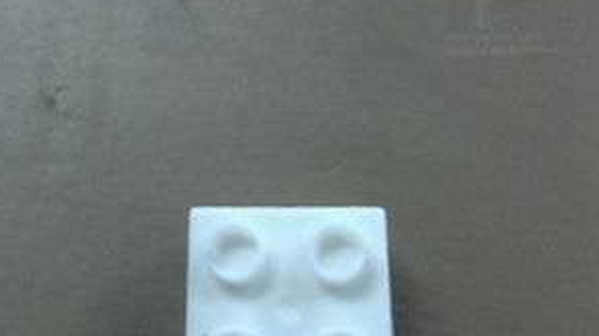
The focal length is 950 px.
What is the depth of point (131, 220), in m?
0.176
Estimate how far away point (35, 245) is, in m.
0.175
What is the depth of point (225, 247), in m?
0.151
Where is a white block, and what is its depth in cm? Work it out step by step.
Position in the image: (290, 286)
Edges: (188, 314), (390, 314)
Size in the image = 390 − 188 = 202 px
Real size ≈ 3.1 cm
Depth = focal length × real size / size in the image = 950 × 3.1 / 202 = 14.6 cm
